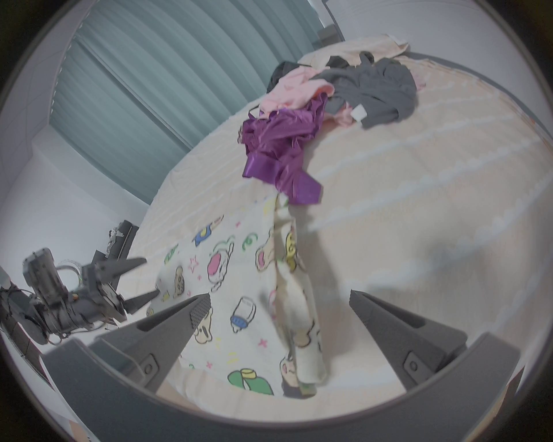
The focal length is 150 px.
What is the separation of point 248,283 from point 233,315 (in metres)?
0.035

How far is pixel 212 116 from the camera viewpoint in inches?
47.31

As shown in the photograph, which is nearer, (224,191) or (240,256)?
(240,256)

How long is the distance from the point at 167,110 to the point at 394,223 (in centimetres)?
188.5

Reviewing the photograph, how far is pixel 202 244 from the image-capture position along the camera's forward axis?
0.629ft

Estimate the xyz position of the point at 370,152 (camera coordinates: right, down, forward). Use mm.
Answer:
(130, -95, 174)

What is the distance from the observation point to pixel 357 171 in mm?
171

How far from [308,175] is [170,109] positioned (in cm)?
173.2

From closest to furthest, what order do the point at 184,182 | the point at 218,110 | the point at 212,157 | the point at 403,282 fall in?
the point at 403,282
the point at 212,157
the point at 184,182
the point at 218,110

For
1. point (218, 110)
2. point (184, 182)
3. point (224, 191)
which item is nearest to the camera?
point (224, 191)

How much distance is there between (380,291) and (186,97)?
1.776 meters

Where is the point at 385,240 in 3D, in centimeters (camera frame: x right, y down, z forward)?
(10.1, 1.8, 11.9)

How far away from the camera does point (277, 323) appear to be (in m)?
0.098

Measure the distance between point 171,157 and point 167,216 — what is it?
1.469m

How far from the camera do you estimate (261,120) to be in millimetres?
291

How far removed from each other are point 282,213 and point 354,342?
5.37 inches

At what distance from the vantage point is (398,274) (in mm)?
100

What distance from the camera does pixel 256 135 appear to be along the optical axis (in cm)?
28.7

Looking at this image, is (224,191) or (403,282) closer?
(403,282)

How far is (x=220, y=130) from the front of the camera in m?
0.851

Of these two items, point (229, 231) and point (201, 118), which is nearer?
point (229, 231)

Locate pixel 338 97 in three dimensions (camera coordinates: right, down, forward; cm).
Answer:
(10.5, -20.8, 19.5)

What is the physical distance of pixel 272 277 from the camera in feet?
0.388
